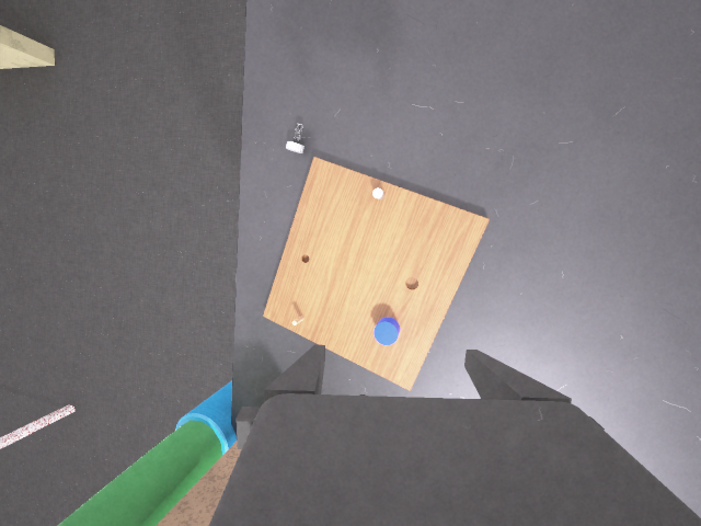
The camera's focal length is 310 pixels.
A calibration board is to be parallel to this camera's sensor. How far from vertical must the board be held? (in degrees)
72

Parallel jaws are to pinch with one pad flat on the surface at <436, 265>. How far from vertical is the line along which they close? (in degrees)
0

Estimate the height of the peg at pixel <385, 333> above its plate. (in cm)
1.7

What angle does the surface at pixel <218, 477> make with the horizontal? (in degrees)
90

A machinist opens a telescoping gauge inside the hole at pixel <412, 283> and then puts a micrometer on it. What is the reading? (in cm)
1.3

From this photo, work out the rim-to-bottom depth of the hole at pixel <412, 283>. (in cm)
0.5

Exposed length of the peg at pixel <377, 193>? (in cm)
1.4

